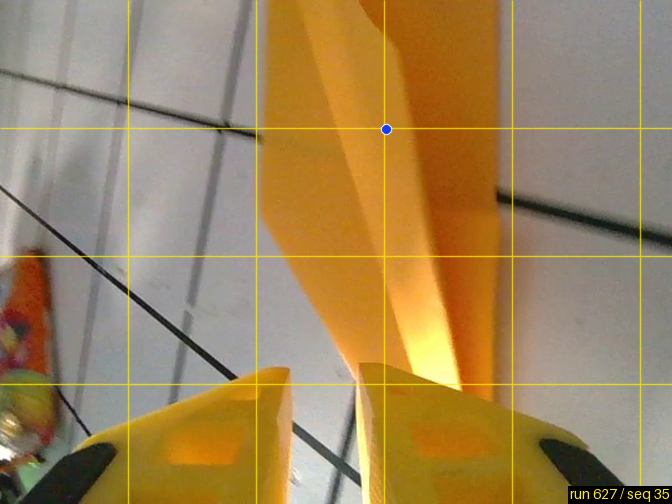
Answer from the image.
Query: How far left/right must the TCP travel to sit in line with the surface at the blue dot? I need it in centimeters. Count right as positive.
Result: 2.0
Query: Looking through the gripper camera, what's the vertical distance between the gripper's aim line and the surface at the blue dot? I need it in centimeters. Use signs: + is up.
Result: 2.7
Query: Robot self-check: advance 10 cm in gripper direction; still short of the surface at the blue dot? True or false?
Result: False.
